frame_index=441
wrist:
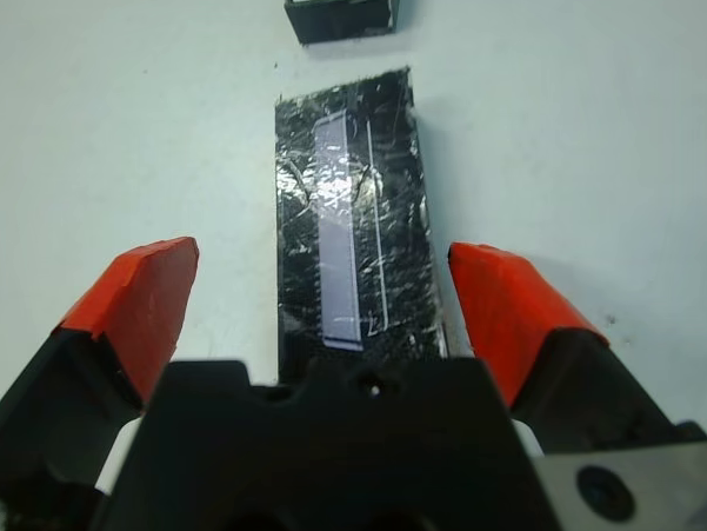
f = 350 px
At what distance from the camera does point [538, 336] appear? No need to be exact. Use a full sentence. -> Along the camera's viewing axis, point [538, 336] is 8 cm out.
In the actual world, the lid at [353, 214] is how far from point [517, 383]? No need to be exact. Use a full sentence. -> From the lid at [353, 214] to point [517, 383] it is 8 cm.
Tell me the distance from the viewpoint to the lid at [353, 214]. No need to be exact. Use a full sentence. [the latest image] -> The lid at [353, 214] has a depth from the camera of 13 cm.
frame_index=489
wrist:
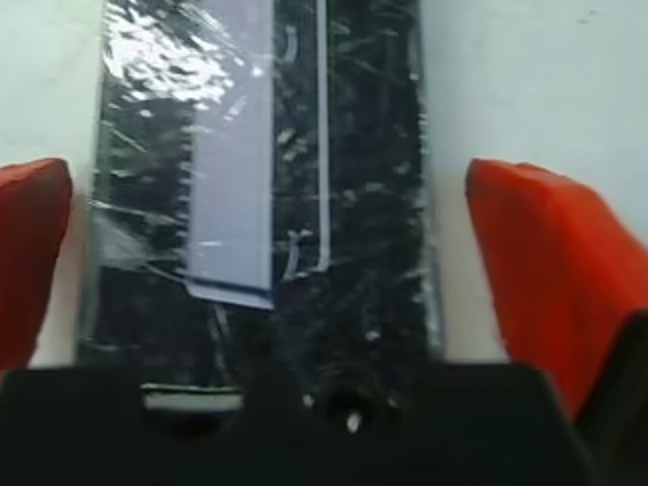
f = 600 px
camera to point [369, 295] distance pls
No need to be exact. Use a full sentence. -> Looking through the camera, point [369, 295] is about 10 cm away.
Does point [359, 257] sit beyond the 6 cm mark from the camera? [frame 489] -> Yes.
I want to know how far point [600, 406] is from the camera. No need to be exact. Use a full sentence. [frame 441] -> The distance from the camera to point [600, 406] comes out to 7 cm.
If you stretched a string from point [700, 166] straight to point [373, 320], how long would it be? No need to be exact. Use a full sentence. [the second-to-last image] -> The 3D distance between point [700, 166] and point [373, 320] comes to 13 cm.
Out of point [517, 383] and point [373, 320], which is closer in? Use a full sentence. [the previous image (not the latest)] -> Between point [517, 383] and point [373, 320], the lens is nearest to point [517, 383].
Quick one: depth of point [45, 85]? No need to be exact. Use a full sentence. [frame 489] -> The distance from the camera to point [45, 85] comes out to 12 cm.
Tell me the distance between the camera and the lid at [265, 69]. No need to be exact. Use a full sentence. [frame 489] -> The distance from the camera to the lid at [265, 69] comes out to 11 cm.
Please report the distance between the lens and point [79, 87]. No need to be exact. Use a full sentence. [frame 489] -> The depth at point [79, 87] is 12 cm.
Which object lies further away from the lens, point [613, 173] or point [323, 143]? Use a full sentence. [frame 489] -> Between point [613, 173] and point [323, 143], the greater distance from the camera belongs to point [613, 173].
